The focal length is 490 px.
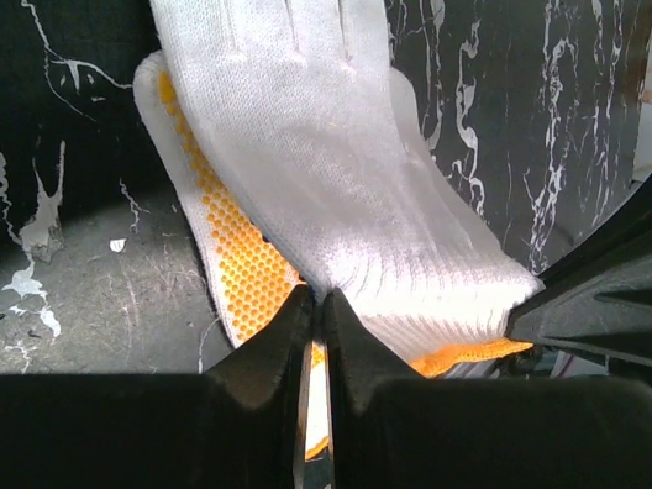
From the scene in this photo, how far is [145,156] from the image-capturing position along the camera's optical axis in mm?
169

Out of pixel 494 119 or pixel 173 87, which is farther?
pixel 494 119

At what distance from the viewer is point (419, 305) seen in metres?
0.169

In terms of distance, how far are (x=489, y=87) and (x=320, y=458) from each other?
0.259 meters

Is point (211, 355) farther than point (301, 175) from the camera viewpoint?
Yes

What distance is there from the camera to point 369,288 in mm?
157

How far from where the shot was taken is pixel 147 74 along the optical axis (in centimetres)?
15.7

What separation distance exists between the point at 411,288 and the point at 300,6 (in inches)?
4.51

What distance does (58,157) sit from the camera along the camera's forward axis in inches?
5.88

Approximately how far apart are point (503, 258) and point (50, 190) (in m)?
0.164

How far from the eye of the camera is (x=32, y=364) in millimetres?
159

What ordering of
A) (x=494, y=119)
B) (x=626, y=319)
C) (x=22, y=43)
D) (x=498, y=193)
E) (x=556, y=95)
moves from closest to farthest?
(x=22, y=43)
(x=626, y=319)
(x=494, y=119)
(x=498, y=193)
(x=556, y=95)

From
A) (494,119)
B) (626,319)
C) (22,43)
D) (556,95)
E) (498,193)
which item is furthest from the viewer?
(556,95)

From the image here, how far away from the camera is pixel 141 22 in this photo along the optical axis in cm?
15.7

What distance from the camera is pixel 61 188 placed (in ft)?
0.499

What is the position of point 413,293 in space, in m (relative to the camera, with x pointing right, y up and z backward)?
(0.030, -0.017, -0.166)

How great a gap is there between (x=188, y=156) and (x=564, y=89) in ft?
1.181

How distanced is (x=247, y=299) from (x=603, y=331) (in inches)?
5.72

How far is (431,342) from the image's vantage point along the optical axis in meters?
0.179

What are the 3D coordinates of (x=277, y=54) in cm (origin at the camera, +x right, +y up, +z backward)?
(-1.8, 7.1, -18.0)

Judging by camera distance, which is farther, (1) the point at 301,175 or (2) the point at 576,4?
(2) the point at 576,4

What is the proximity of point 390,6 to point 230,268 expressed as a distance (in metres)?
0.152

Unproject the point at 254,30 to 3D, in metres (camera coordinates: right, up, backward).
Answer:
(-0.026, 0.077, -0.172)
